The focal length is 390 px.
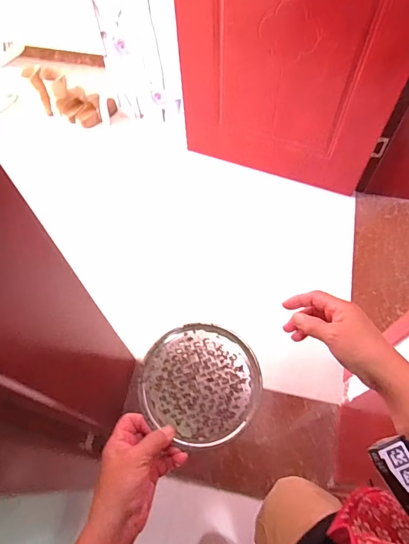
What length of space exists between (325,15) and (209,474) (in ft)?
4.760

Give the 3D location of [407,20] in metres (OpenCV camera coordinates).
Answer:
(0.560, -0.695, 1.046)

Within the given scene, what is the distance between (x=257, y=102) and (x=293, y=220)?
558 mm

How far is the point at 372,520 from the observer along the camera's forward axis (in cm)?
38.7

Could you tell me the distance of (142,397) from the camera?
1.511ft

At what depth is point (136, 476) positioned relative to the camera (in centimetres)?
38.7

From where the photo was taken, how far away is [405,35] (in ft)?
3.545

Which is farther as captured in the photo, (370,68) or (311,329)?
(370,68)

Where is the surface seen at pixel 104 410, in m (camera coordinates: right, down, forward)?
(-0.260, 0.357, 1.009)

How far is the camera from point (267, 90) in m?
1.429

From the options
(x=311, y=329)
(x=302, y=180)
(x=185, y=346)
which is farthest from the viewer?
(x=302, y=180)

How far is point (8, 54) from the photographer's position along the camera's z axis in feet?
6.640

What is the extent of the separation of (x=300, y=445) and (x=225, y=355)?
0.919m

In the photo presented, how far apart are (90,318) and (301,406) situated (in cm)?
76.9

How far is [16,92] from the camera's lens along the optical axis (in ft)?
7.085

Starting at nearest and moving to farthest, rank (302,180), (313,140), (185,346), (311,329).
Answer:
(311,329) < (185,346) < (313,140) < (302,180)

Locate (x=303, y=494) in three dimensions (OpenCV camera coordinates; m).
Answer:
(0.181, 0.408, 0.709)

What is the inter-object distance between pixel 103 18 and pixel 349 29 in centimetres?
101.5

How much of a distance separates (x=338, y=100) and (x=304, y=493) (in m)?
1.233

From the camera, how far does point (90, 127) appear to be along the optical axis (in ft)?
6.453

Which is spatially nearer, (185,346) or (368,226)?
(185,346)

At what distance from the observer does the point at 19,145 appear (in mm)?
1872

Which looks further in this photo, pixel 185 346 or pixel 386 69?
pixel 386 69
